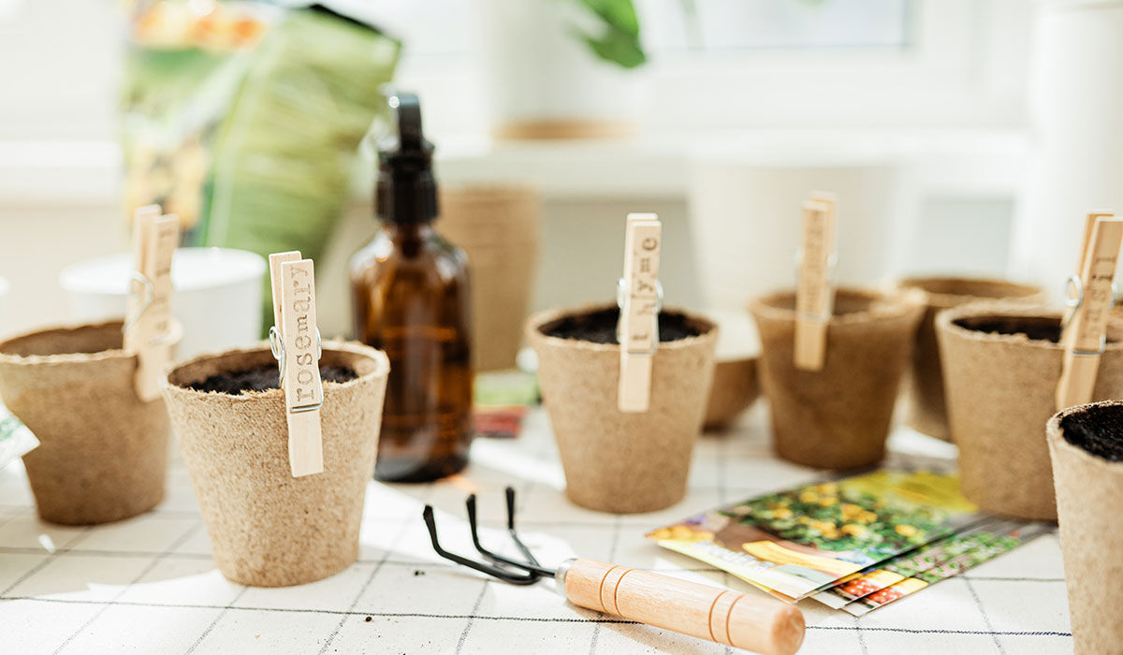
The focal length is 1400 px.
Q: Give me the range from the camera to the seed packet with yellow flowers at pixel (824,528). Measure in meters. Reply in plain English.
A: The estimated depth of the seed packet with yellow flowers at pixel (824,528) from the camera is 0.511m.
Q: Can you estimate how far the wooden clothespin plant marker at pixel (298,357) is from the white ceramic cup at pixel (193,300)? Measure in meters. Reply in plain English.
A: The distance from the white ceramic cup at pixel (193,300) to the wooden clothespin plant marker at pixel (298,357) is 0.137m.
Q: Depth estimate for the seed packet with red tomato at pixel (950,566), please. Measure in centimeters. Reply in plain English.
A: Seen from the camera, the seed packet with red tomato at pixel (950,566) lies at a depth of 48.8cm.
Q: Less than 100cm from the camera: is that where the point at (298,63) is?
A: Yes.
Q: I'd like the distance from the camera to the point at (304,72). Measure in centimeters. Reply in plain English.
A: The point at (304,72) appears at a camera distance of 66.0cm.
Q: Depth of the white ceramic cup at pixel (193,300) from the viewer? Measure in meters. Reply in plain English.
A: Measured from the camera, the white ceramic cup at pixel (193,300) is 0.575m away.
